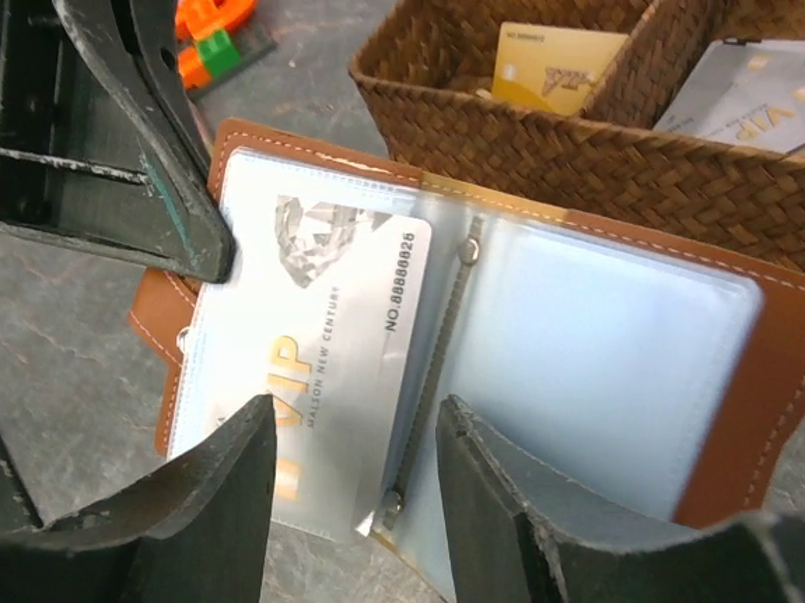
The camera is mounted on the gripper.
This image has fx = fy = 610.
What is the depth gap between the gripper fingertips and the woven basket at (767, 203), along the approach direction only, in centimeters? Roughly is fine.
11cm.

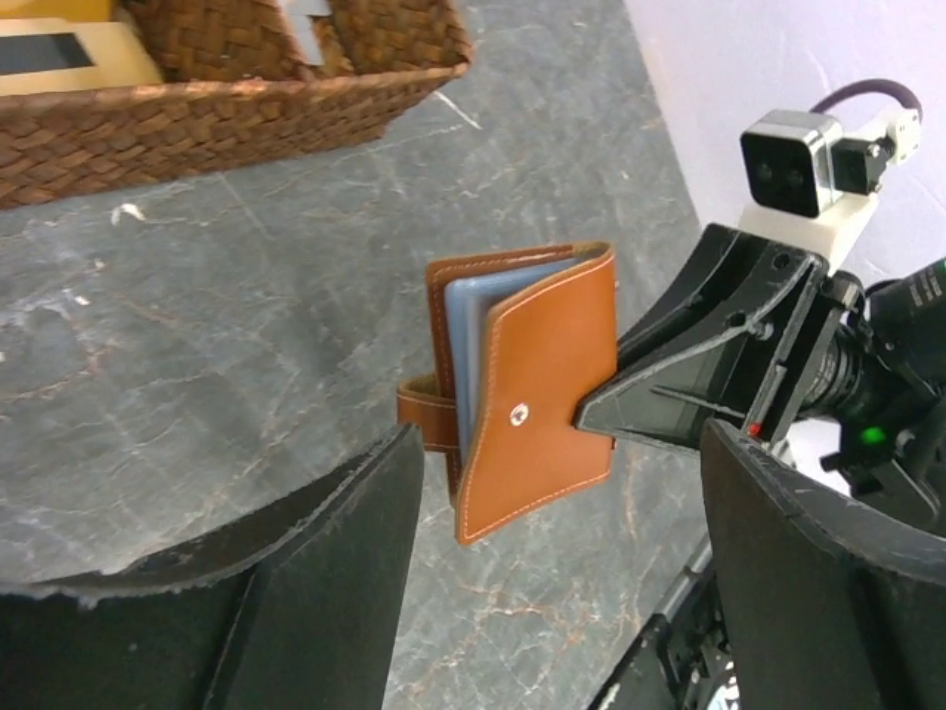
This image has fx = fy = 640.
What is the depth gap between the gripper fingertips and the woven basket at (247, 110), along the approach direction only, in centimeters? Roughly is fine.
13cm.

